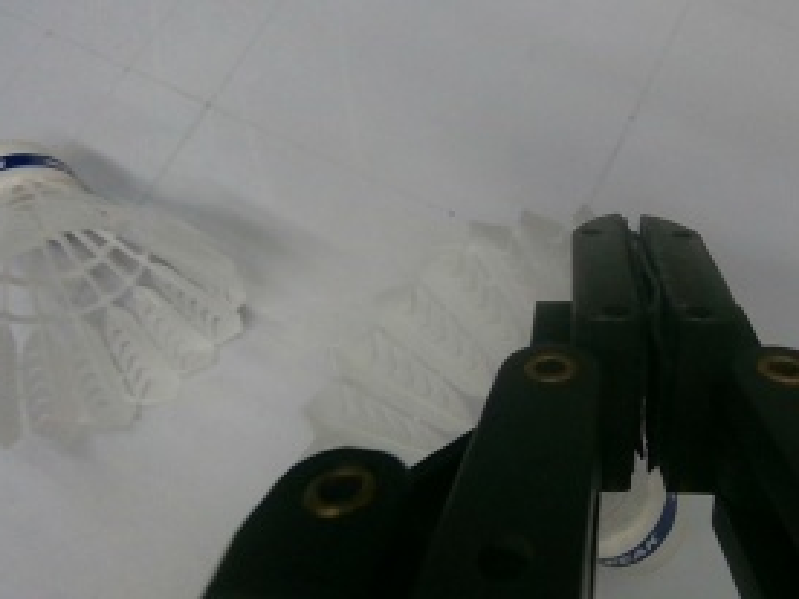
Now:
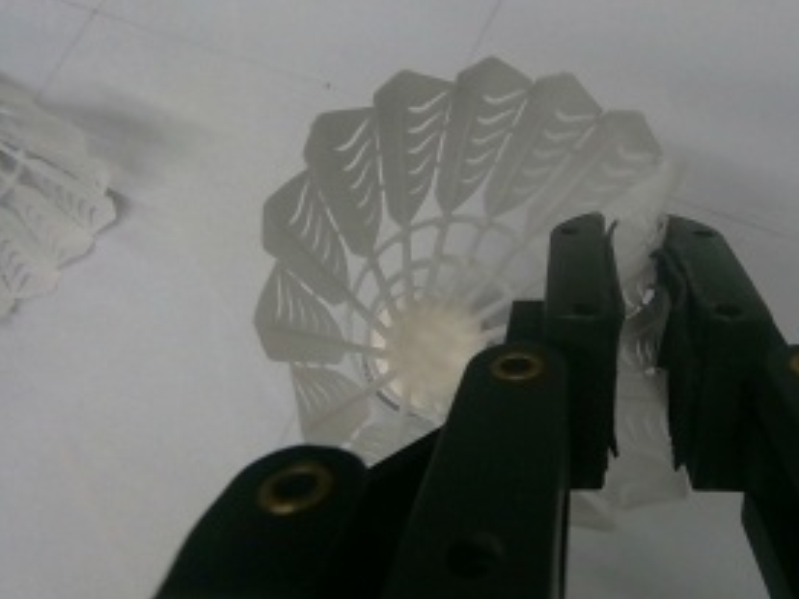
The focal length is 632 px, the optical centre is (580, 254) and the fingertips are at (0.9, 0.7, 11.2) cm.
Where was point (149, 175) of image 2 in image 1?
[271, 286]
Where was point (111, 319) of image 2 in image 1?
[238, 433]
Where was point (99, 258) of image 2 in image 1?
[224, 370]
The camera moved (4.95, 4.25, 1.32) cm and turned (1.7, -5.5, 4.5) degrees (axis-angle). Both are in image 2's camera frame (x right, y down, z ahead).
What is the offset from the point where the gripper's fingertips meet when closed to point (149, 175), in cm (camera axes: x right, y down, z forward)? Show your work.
Match in image 1: (271, 286)
Lens distortion: small
With the camera's turn undone = (271, 286) rotated by (-1.7, 5.5, -4.5) degrees = (346, 324)
Shift in x = 346 - 149 = 197 px
Pixels from centre = 346 - 580 = -234 px
Depth = (focal length × move right - pixels from centre × move ahead) / shift = (632 × 4.95 - (-234) × 1.32) / 197 = (3128.4 - (-308.88)) / 197 = 3437.28 / 197 = 17.4 cm
Right of the camera ≈ -12.0 cm
Down from the camera ≈ -2.2 cm
From the fingertips = (right, down, depth) - fingertips = (-12.0, -2.2, 17.4) - (0.9, 0.7, 11.2) = (-12.9, -2.9, 6.2) cm
Between the fingers? no
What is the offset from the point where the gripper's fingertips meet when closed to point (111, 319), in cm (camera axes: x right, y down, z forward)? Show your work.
Match in image 1: (238, 433)
Lens distortion: small
With the camera's turn undone = (238, 433) rotated by (-1.7, 5.5, -4.5) degrees = (325, 468)
Shift in x = 325 - 111 = 214 px
Pixels from centre = 325 - 580 = -255 px
Depth = (focal length × move right - pixels from centre × move ahead) / shift = (632 × 4.95 - (-255) × 1.32) / 214 = (3128.4 - (-336.6)) / 214 = 3465 / 214 = 16.2 cm
Right of the camera ≈ -12.2 cm
Down from the camera ≈ 1.7 cm
From the fingertips = (right, down, depth) - fingertips = (-12.2, 1.7, 16.2) - (0.9, 0.7, 11.2) = (-13.1, 1.0, 5.0) cm
Between the fingers? no
